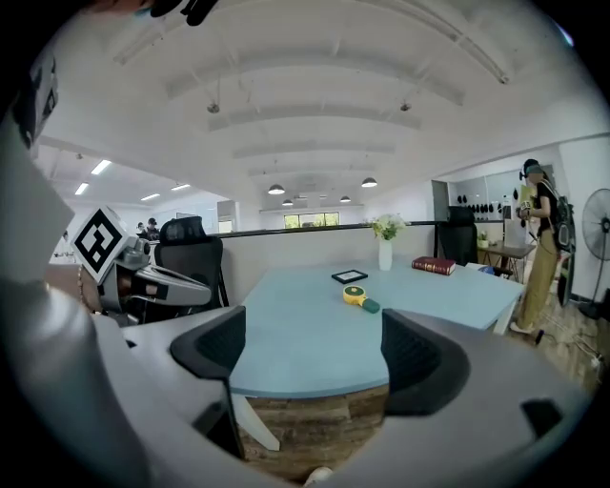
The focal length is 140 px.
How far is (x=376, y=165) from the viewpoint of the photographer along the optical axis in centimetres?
481.1

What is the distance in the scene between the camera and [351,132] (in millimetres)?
3311

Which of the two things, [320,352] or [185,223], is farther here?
[185,223]

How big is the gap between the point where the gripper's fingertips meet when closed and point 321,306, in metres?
0.403

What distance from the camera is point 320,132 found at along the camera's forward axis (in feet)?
11.052

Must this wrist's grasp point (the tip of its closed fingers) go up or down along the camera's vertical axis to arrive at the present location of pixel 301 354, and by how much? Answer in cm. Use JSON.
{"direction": "down", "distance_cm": 20.2}

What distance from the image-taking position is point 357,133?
3363 millimetres

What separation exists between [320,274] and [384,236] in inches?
15.89

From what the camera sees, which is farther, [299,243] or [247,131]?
[247,131]

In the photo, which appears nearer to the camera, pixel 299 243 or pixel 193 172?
pixel 299 243

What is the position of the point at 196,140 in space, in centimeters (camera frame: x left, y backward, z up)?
(263.3, -244.9, 230.7)

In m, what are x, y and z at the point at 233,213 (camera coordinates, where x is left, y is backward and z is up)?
(2.912, -5.066, 0.993)

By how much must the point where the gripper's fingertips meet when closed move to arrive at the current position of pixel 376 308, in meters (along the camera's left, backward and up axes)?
(-0.214, -0.284, -0.159)

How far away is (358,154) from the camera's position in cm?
426.4

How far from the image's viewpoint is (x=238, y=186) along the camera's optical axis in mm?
4882

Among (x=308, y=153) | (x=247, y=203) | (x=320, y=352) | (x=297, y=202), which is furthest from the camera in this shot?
(x=297, y=202)

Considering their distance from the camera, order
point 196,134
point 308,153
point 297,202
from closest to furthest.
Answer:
1. point 196,134
2. point 308,153
3. point 297,202

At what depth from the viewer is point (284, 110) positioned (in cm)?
256.9

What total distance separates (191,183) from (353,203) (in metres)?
6.017

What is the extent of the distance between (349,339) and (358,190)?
22.207 feet

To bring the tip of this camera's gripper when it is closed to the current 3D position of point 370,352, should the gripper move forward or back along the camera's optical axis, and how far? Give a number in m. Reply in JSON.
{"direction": "forward", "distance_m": 0.144}

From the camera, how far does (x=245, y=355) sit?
25.4cm

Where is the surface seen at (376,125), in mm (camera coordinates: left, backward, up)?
(-1738, -2962, 2965)

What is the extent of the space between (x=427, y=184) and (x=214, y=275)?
16.312 feet

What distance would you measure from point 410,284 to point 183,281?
0.735m

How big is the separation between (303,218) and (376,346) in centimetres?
601.6

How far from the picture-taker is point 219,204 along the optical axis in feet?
16.141
